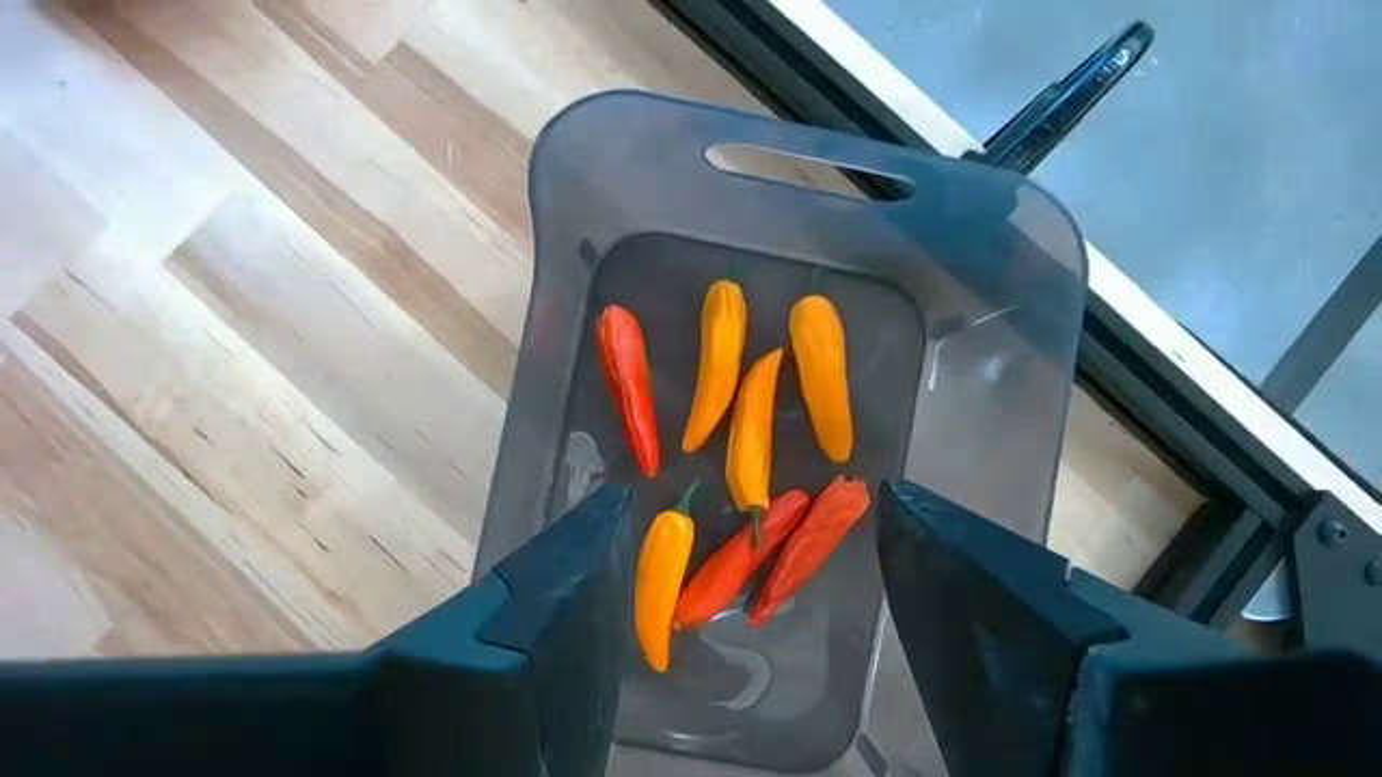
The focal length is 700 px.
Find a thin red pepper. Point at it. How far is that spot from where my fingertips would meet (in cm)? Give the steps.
Where the fingertips would meet: pixel (771, 510), depth ≈ 10.9 cm
Thin red pepper: pixel (620, 346), depth ≈ 23.3 cm
Forward = object depth - fingertip depth = 23.3 - 10.9 = 12.4 cm
Right of the fingertips ≈ -3.8 cm
Down from the fingertips ≈ -3.3 cm
Total distance = √(forward² + right² + down²) = √(12.4² + (-3.8)² + (-3.3)²) = 13.4 cm
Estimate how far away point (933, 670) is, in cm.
8.6
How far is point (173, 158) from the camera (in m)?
0.240
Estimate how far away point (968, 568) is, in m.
0.077
